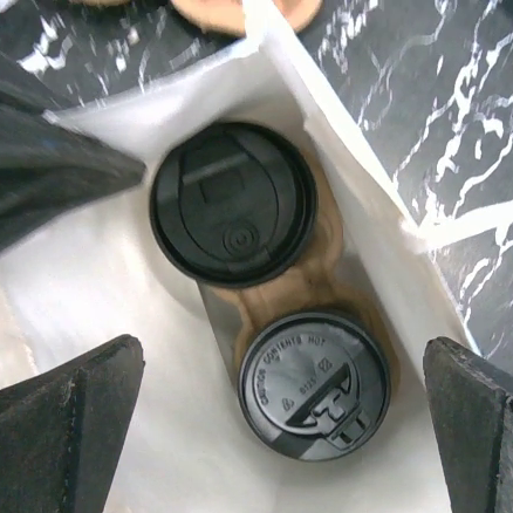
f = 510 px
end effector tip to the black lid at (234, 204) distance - 12 centimetres
